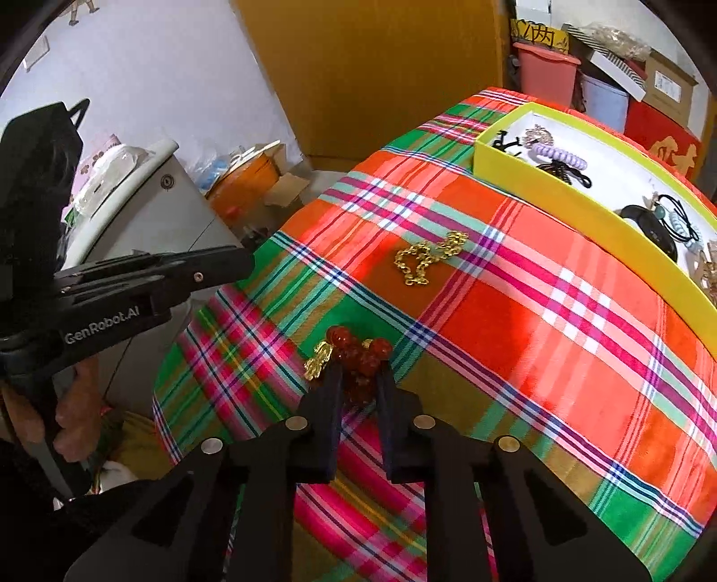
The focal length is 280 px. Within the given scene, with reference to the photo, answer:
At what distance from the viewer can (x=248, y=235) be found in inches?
25.02

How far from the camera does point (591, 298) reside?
0.120 m

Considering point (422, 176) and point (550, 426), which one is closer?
point (550, 426)

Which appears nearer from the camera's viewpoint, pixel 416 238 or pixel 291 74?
pixel 416 238

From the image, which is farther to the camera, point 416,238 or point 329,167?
point 329,167

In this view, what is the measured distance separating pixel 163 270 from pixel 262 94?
106.3 cm

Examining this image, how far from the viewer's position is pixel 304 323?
15.9cm

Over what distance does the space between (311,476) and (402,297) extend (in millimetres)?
108

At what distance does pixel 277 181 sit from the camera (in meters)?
0.766

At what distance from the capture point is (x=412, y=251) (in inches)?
6.56

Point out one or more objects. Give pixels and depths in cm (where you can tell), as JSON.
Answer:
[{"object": "small gold charm", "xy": [319, 361]}, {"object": "pale blue bucket", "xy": [602, 101]}, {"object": "purple coiled hair tie", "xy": [559, 154]}, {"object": "pale blue coiled hair tie", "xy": [681, 226]}, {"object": "grey cabinet", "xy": [179, 215], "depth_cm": 34.1}, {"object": "pink plastic bin", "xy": [544, 67]}]

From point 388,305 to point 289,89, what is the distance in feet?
3.342

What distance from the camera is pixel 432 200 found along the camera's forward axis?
18.6cm

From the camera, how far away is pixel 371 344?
0.125 m

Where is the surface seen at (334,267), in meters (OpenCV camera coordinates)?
(-0.015, -0.021, 0.175)

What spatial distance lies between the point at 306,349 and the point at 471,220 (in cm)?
13.4

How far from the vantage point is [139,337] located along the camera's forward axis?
0.332 m

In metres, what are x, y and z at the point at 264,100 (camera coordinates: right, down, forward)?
(-0.354, -0.765, 0.804)
